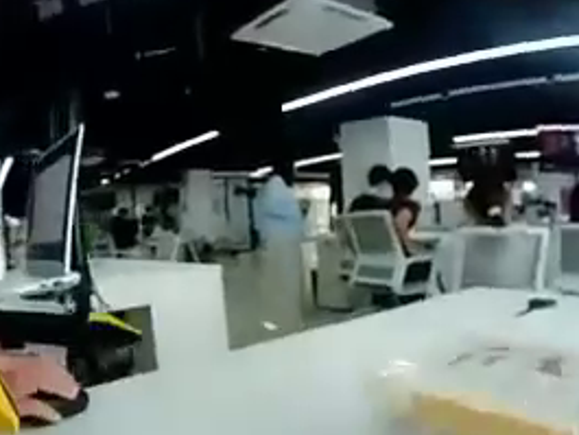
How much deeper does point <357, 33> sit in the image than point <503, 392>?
11.3 feet farther.
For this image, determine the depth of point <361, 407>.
Approximately 1.6 feet.
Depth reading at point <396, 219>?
9.7 feet from the camera.
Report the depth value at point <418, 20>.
That's 12.2 feet.
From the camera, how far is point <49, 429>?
Estimated at 1.4 feet.
